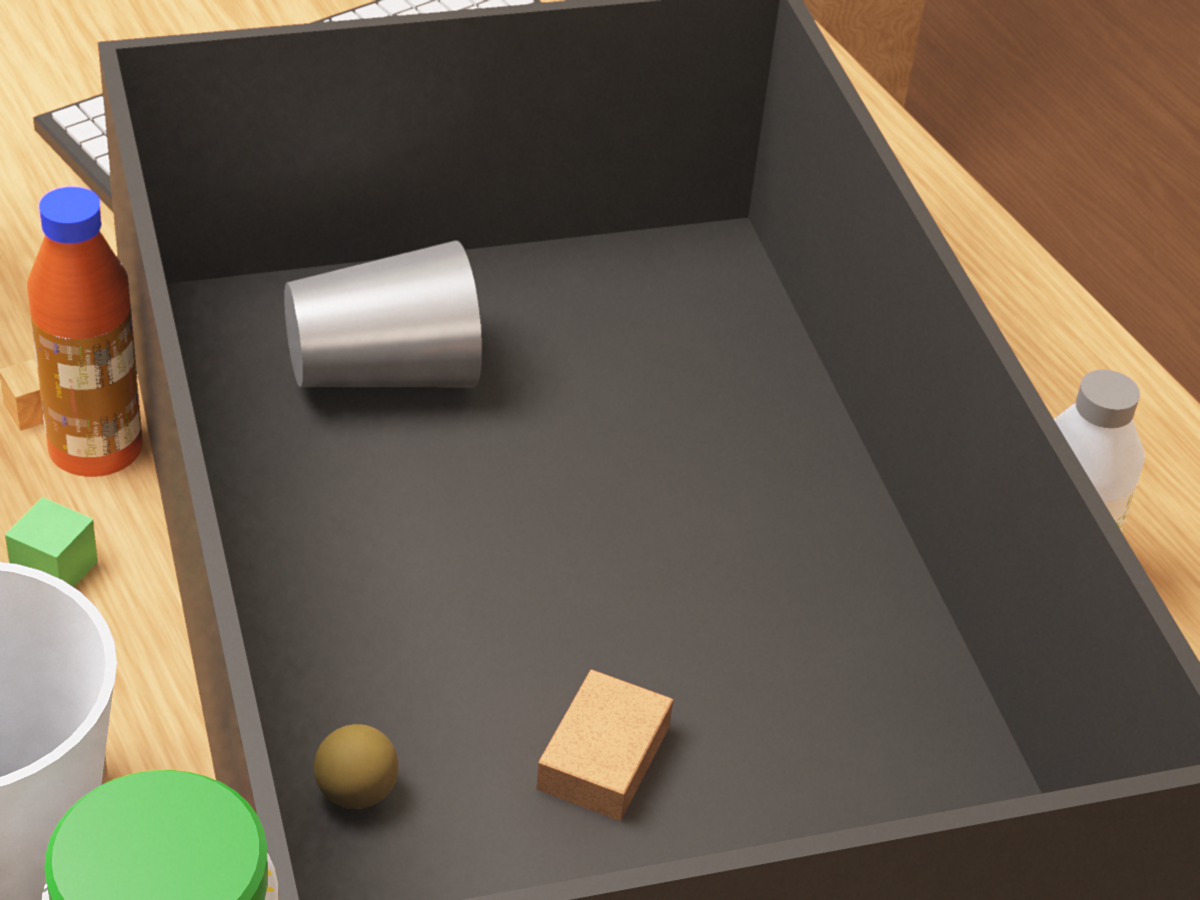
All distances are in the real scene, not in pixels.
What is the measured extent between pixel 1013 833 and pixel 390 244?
623 mm

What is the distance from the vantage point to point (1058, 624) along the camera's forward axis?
1.090 m

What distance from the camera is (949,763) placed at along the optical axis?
3.754ft

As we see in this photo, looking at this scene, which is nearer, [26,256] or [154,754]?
[154,754]

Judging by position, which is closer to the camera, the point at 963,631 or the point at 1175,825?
the point at 1175,825

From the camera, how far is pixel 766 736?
1.148m

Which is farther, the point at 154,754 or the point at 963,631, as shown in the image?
the point at 963,631

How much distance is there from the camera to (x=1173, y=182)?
2.796m

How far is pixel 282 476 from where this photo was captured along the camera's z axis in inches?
49.52

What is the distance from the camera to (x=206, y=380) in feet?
4.297

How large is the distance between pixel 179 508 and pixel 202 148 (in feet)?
0.952

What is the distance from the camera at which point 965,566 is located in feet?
3.903

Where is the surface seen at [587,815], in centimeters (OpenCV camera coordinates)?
(-0.6, 17.5, 110.5)

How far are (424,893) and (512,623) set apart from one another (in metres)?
0.174

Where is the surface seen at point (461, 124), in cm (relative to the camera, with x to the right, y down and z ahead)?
(-8.1, -19.0, 134.7)

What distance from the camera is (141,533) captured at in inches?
48.16

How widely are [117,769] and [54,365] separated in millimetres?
223
